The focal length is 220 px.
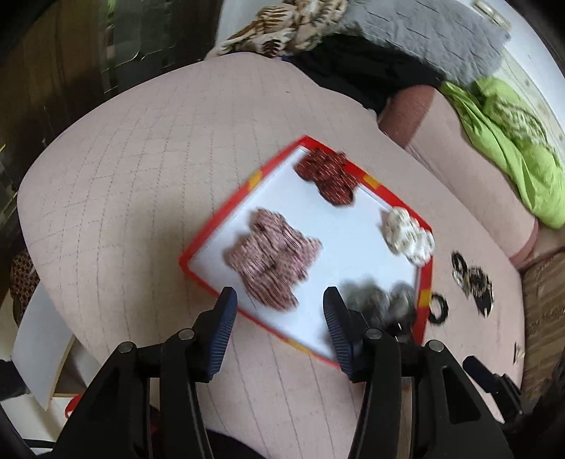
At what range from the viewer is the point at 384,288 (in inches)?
9.62

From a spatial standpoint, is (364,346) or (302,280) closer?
(364,346)

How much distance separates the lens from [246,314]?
0.558 feet

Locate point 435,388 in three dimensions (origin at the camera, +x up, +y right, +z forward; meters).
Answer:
(-0.050, 0.050, 0.044)

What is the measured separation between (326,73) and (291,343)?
0.677 m

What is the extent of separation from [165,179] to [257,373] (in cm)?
24.1

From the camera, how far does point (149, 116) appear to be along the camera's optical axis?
29.5 cm

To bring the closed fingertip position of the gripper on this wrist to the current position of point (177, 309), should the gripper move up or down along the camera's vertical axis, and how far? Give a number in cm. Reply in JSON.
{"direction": "down", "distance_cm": 3.2}

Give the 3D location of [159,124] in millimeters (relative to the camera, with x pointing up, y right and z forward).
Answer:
(188, -205, 288)

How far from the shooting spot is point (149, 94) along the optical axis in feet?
1.091

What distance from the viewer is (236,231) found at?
224 mm

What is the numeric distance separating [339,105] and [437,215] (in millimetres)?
357

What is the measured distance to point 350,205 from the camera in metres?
0.295

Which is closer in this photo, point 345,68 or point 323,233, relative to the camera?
point 323,233

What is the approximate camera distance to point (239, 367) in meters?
0.167

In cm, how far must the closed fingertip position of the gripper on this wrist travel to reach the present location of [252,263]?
5.9

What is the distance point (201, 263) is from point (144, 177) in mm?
147

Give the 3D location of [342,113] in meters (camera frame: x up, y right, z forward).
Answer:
(0.299, 0.147, 0.454)

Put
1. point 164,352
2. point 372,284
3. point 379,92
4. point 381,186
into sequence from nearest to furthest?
point 164,352, point 372,284, point 381,186, point 379,92

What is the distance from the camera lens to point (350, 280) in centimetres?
23.5

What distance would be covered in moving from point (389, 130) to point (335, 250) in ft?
1.605

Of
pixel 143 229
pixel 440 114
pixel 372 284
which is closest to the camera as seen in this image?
pixel 143 229

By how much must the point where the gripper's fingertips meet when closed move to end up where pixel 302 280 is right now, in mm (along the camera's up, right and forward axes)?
(-10, 22, 89)

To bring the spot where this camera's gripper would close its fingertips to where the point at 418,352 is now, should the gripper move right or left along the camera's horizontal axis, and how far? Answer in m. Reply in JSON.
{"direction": "right", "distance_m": 0.055}

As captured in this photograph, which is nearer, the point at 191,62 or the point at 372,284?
the point at 372,284

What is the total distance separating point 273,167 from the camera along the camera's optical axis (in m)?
0.271

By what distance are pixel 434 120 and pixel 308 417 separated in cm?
69.6
